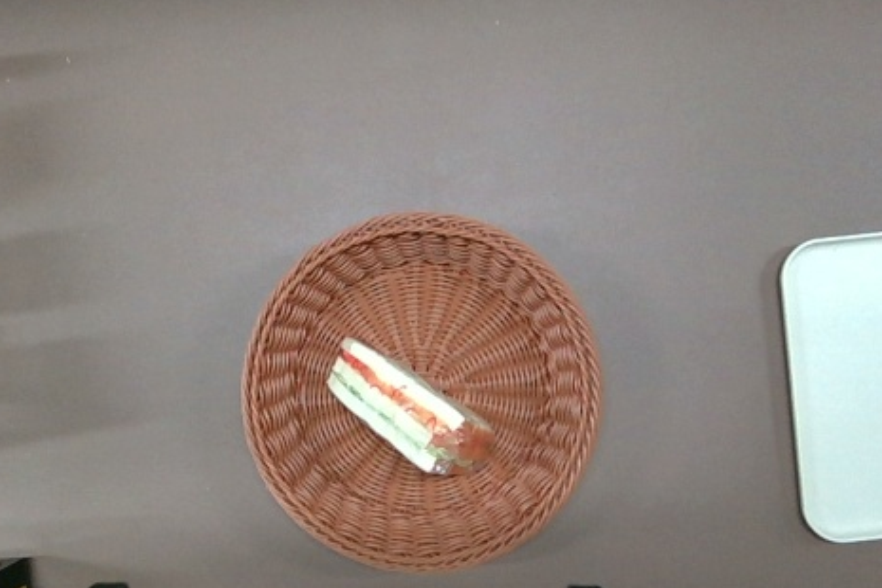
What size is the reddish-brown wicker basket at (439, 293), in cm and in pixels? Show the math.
Physical size ≈ 29.2 cm
Edge pixels: (243, 391), (600, 391)
Apparent size = 600 - 243 = 357 px
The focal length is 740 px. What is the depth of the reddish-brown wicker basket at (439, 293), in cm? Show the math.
Depth = focal length * physical size / apparent size = 740 * 29.2 / 357 = 60.5 cm
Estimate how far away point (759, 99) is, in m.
0.642
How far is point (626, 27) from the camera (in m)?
0.645
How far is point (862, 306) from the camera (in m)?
0.639
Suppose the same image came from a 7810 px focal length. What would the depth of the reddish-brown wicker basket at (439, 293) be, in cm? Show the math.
Depth = focal length * physical size / apparent size = 7810 * 29.2 / 357 = 638.8 cm
